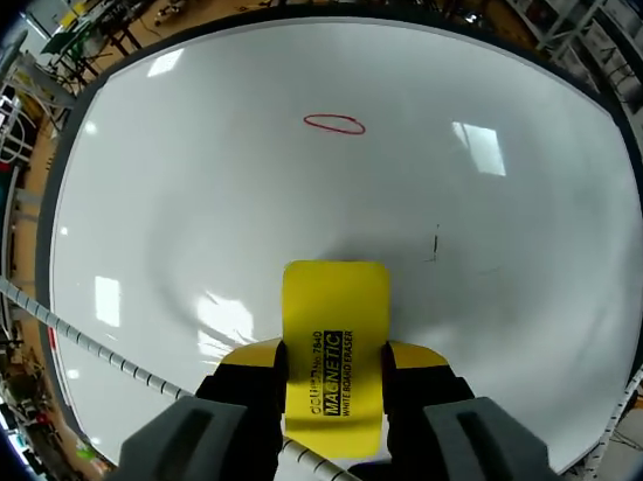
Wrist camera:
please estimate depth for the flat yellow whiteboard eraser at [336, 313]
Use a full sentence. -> In this image, the depth of the flat yellow whiteboard eraser at [336, 313] is roughly 9.9 cm.
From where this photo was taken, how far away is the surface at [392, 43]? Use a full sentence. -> In camera coordinates, the surface at [392, 43] has a depth of 17.3 cm.
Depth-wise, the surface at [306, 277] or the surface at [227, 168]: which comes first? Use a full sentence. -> The nearer to the camera, of the surface at [306, 277] and the surface at [227, 168], is the surface at [306, 277].
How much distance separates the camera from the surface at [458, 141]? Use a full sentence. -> The distance from the camera to the surface at [458, 141] is 15.5 cm.
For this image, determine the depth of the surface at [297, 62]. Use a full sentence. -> The distance between the lens and the surface at [297, 62] is 17.6 cm.
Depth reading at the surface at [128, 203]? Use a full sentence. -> Measured from the camera, the surface at [128, 203] is 17.2 cm away.
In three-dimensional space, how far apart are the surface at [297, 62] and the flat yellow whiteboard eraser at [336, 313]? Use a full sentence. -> The segment joining the surface at [297, 62] and the flat yellow whiteboard eraser at [336, 313] has a length of 20.5 cm.
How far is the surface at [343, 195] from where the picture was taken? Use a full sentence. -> In this image, the depth of the surface at [343, 195] is roughly 15.6 cm.
